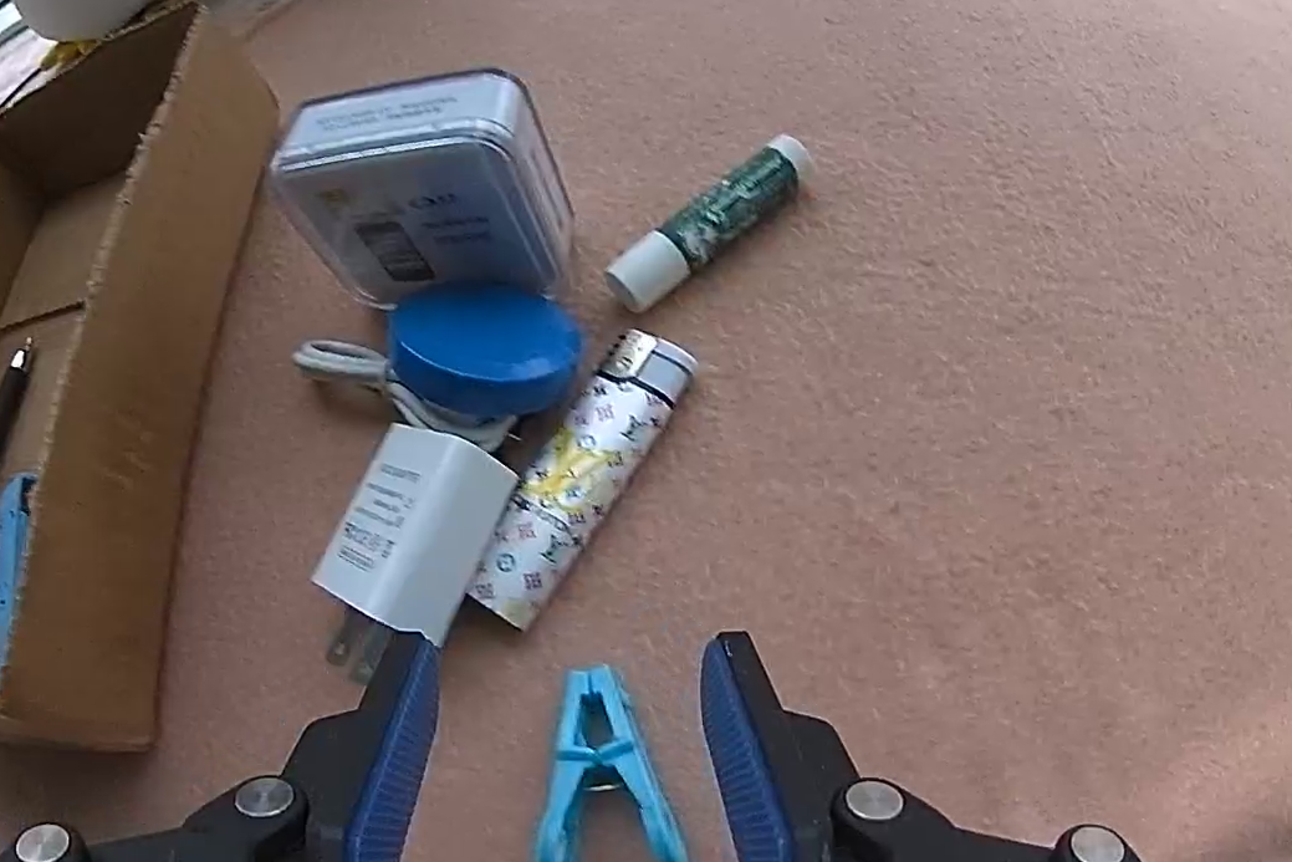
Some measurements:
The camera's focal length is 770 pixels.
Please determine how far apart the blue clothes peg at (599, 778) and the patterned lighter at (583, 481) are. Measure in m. About 0.071 m apart.
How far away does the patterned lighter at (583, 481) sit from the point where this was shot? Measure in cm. It's about 18.7 cm away.
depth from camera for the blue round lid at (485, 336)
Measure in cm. I'd say 19.0 cm.
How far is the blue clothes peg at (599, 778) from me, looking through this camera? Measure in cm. Looks like 16.3 cm.
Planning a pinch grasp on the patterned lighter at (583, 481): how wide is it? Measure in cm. Around 2.3 cm, I'd say.
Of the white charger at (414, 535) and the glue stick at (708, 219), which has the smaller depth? Pretty sure it's the white charger.
